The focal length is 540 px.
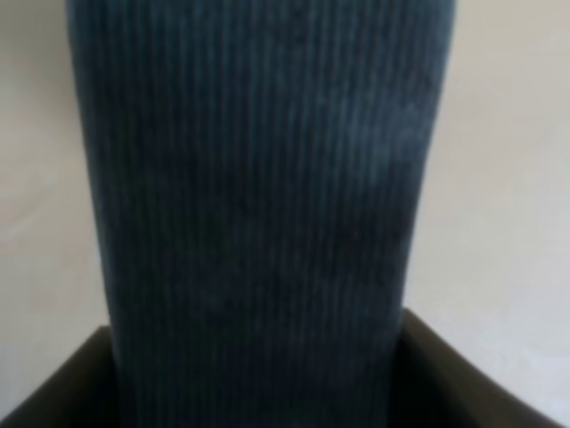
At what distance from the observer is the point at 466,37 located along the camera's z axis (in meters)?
0.226

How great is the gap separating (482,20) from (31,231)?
21.0cm

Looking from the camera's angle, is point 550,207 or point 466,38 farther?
point 550,207

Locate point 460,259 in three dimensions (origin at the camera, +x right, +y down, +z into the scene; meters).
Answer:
(0.082, 0.016, 0.262)

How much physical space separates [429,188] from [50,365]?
0.649 ft

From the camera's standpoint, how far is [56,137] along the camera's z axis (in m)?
0.227

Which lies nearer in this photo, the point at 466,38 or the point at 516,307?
the point at 466,38

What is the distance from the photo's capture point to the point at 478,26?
224 mm

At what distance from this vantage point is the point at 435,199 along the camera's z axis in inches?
9.86

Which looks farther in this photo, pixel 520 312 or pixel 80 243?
pixel 520 312

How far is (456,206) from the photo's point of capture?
9.94 inches

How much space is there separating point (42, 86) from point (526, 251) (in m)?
0.227

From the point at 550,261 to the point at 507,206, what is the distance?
0.039 m

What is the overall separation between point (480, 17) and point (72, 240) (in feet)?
0.645

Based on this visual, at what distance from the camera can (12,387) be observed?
0.268 m

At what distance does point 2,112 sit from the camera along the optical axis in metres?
0.222

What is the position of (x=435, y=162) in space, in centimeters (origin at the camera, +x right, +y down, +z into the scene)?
(6.4, -2.8, 24.4)

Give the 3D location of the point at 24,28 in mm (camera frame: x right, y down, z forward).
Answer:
(-102, -76, 211)

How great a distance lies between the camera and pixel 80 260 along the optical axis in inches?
9.74

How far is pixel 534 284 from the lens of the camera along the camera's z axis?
0.888ft

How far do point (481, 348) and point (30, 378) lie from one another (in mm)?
224
